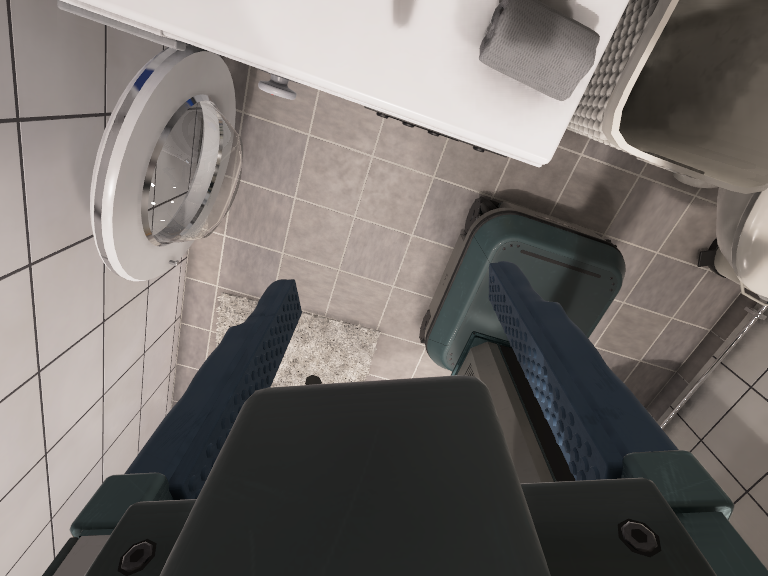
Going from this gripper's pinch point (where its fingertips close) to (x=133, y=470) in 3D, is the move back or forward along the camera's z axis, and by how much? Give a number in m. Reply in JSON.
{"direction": "back", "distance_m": 0.087}

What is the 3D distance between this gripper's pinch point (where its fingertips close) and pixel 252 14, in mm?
335

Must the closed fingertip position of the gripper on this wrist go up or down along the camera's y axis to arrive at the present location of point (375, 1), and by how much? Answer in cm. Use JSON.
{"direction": "up", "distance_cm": 25.5}

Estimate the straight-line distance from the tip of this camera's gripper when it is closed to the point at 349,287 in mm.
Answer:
1261

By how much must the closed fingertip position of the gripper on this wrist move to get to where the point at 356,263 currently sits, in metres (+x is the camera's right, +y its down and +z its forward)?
(-0.100, -0.086, 1.213)

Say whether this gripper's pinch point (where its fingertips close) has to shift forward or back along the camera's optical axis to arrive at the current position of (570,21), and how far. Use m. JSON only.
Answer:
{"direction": "forward", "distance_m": 0.152}

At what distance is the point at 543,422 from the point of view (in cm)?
91.4

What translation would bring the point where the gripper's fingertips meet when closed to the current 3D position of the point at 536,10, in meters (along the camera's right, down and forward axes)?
(0.118, -0.221, 0.145)

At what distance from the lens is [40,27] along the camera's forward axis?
1.927ft

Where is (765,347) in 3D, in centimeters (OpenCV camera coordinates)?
(122.7, 19.1, 126.8)

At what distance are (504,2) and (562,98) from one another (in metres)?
0.092

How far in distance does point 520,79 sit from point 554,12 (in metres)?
0.052

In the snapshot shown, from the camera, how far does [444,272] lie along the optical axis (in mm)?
1310

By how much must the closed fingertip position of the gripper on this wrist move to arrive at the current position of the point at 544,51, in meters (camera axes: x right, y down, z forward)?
(0.126, -0.191, 0.149)

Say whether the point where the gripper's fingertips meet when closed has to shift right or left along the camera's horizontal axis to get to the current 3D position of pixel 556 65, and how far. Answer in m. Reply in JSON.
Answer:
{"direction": "right", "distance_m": 0.138}

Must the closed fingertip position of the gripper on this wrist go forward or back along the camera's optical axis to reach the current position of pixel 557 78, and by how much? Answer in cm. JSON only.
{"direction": "forward", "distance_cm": 16.2}

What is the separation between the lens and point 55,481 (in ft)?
3.233

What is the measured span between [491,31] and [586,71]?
0.279 feet

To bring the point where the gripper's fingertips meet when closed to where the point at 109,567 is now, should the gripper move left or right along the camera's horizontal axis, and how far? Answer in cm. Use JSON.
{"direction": "left", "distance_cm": 4.1}

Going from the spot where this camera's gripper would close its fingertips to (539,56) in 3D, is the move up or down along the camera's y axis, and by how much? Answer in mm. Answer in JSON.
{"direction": "up", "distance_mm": 189}
